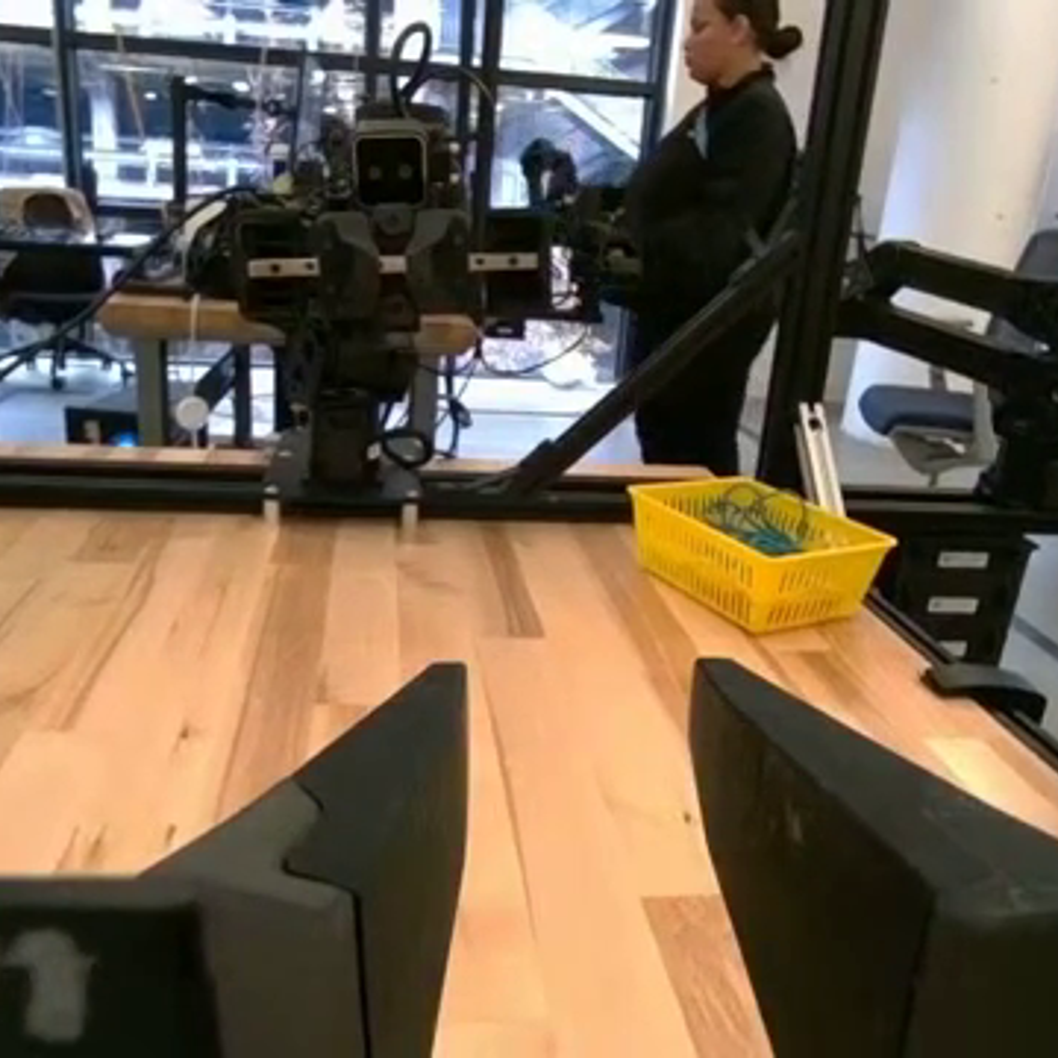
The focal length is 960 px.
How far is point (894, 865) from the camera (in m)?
0.063
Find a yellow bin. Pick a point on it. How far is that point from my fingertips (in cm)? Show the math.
Where the fingertips would meet: at (591, 705), depth ≈ 11.0 cm
Yellow bin: at (800, 589), depth ≈ 59.0 cm
Forward = object depth − fingertip depth = 59.0 − 11.0 = 48.0 cm
Right of the fingertips ≈ 17.4 cm
Down from the fingertips ≈ 1.2 cm
Total distance = √(forward² + right² + down²) = √(48.0² + 17.4² + 1.2²) = 51.1 cm
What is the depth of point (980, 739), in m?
0.493
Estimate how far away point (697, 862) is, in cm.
38.5
